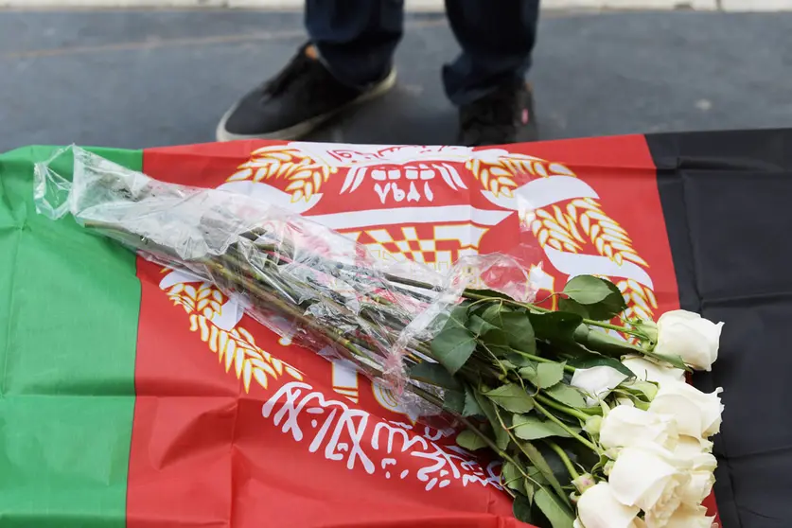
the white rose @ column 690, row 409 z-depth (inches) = 33.0
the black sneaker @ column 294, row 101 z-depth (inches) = 52.6
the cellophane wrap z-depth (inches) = 38.2
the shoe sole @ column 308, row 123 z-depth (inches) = 53.3
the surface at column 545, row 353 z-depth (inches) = 36.3
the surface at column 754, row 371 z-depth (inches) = 38.2
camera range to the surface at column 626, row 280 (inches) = 39.9
